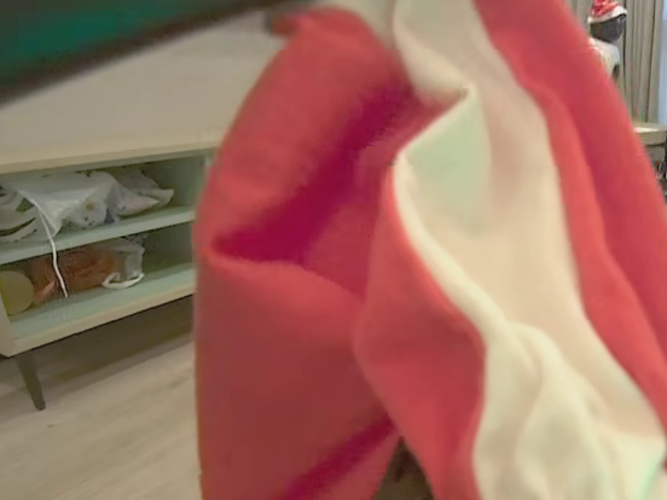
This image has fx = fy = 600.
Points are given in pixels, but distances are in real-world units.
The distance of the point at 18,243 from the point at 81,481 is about fifty-nine centimetres.
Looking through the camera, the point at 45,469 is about one hundred twenty-one centimetres away.
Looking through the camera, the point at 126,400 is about one hundred forty-five centimetres away.
